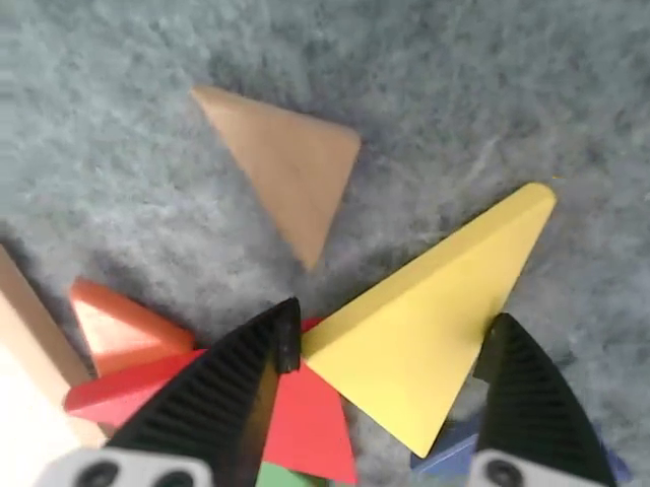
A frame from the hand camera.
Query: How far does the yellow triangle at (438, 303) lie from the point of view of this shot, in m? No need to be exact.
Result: About 0.11 m.
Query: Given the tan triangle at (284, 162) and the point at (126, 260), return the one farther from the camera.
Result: The point at (126, 260).
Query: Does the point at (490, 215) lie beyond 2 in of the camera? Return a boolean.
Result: True
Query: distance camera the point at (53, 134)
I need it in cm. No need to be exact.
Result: About 10 cm.
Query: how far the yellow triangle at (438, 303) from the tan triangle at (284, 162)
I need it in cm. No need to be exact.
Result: About 5 cm.
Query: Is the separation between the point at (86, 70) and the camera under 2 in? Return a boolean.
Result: False
